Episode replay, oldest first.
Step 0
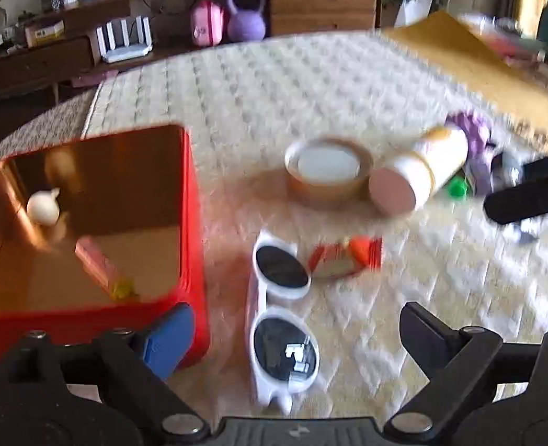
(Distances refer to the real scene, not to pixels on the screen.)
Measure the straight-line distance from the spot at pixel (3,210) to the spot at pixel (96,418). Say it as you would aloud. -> Thirty-one centimetres
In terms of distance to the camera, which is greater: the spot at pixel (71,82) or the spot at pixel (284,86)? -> The spot at pixel (71,82)
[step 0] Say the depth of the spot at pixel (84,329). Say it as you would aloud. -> Seventeen centimetres
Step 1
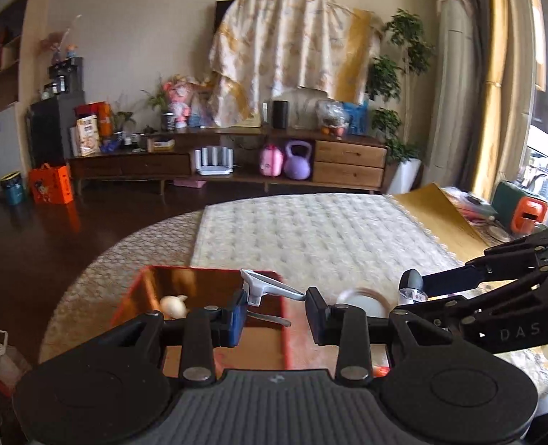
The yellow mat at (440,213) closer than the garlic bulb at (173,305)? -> No
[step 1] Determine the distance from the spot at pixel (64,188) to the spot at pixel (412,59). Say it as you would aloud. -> Two hundred eighty-two centimetres
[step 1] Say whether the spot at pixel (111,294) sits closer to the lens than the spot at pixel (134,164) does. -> Yes
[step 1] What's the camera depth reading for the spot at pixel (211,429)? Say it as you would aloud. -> Four centimetres
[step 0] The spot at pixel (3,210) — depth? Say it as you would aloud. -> Twenty-nine centimetres
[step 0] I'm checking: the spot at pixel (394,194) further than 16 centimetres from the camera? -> Yes
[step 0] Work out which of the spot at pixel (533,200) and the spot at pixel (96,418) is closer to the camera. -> The spot at pixel (96,418)
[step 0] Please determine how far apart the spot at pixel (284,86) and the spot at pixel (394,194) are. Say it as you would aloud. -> Twenty-eight centimetres
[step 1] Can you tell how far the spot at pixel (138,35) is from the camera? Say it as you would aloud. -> One hundred fifty-seven centimetres
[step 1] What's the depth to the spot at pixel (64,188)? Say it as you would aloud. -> One hundred sixty-eight centimetres
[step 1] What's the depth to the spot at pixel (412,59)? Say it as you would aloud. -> One hundred forty-six centimetres
